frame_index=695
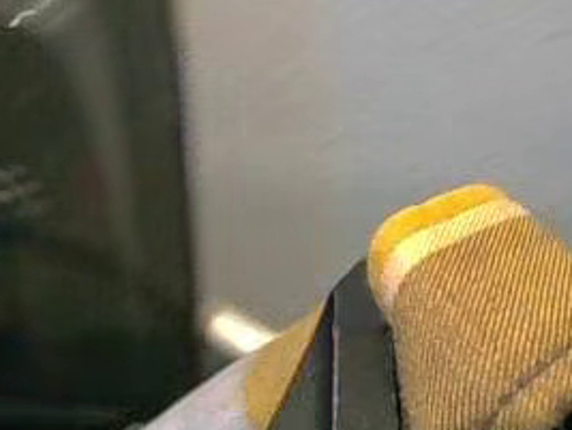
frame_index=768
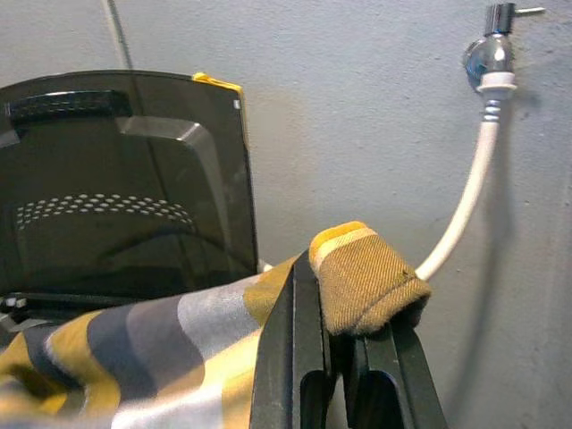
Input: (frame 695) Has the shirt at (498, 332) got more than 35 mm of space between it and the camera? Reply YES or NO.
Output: YES
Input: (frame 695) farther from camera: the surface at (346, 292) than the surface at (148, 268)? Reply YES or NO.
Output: NO
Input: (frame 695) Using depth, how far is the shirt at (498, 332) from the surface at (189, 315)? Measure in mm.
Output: About 352 mm, straight-line.
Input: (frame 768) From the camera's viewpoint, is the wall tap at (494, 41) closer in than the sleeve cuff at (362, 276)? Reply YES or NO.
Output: NO
